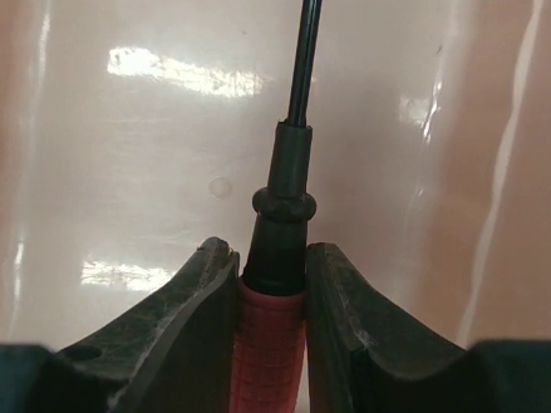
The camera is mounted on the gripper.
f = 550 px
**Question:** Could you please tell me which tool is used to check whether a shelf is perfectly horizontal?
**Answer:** A spirit level

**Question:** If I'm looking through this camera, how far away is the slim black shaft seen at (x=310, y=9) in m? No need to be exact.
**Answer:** about 0.12 m

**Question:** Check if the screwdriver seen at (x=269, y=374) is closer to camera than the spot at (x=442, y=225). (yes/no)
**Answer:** yes

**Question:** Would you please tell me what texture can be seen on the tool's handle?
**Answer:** Small raised bumps

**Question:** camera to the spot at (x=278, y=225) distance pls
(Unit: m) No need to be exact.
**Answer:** about 0.13 m

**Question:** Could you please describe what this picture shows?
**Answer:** A black gripper holds a tool with a red handle and a slim black shaft above a glossy, pale pinkish surface.

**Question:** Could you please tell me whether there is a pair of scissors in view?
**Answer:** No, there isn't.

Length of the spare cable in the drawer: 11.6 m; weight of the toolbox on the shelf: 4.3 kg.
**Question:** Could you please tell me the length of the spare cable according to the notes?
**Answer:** The spare cable is 11.6 m long.

